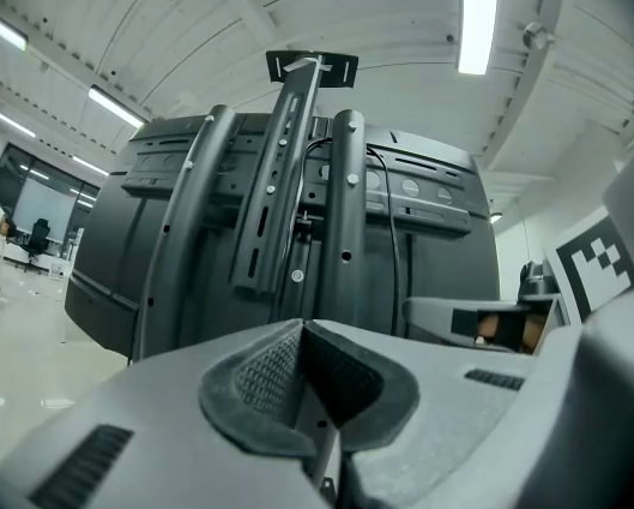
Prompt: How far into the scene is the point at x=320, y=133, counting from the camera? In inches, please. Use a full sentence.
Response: The point at x=320, y=133 sits 14.9 inches from the camera.

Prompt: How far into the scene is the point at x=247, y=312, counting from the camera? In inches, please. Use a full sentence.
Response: The point at x=247, y=312 sits 10.2 inches from the camera.

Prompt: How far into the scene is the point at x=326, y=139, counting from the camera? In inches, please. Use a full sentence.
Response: The point at x=326, y=139 sits 10.5 inches from the camera.

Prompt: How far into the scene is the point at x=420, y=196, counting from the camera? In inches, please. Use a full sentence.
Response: The point at x=420, y=196 sits 10.2 inches from the camera.

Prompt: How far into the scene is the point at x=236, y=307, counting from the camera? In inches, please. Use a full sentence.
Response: The point at x=236, y=307 sits 10.3 inches from the camera.

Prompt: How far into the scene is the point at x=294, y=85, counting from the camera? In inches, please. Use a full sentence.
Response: The point at x=294, y=85 sits 11.1 inches from the camera.

